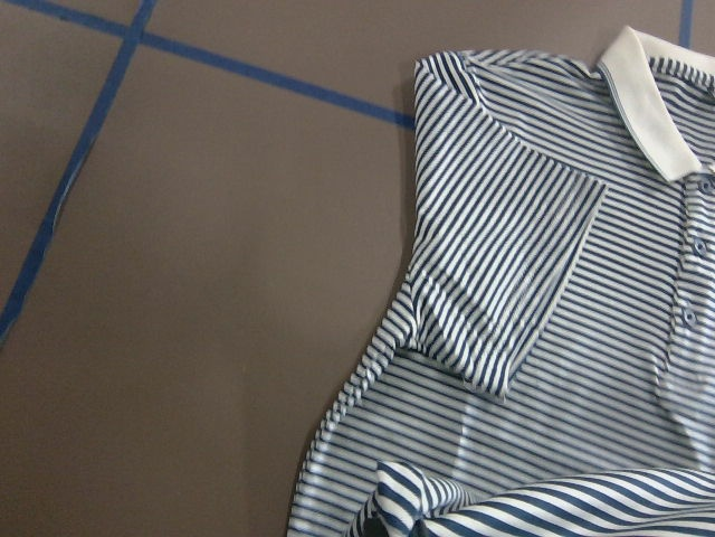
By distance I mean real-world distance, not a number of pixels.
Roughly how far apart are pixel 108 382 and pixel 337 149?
20.6 centimetres

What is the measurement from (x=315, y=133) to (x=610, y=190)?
0.21m

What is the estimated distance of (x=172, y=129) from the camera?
34.6 centimetres

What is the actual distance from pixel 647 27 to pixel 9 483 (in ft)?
1.80

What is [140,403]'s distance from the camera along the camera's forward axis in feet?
0.99

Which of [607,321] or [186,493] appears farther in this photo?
[607,321]

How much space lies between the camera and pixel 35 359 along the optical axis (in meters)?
0.30

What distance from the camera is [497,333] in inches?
13.15

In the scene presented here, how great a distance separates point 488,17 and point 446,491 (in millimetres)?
346

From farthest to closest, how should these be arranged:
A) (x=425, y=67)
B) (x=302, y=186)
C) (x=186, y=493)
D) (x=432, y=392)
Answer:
1. (x=425, y=67)
2. (x=302, y=186)
3. (x=432, y=392)
4. (x=186, y=493)

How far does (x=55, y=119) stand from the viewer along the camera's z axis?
337 millimetres

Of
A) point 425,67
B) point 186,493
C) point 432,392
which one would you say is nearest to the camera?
point 186,493

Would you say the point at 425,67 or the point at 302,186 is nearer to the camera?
the point at 302,186

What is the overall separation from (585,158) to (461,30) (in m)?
0.13

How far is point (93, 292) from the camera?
31.5 cm

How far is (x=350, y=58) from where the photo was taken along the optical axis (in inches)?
14.81

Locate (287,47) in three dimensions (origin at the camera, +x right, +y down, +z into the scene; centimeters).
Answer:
(-5.0, -16.0, 37.2)

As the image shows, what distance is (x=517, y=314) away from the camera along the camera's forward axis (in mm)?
340

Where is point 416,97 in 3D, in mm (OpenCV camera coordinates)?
(41, -123, 368)

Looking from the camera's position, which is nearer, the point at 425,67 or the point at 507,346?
the point at 507,346

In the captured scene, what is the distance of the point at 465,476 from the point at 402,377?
0.07 metres

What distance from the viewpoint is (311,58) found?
1.221 ft

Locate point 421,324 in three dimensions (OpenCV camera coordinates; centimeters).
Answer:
(4.1, 3.4, 33.1)
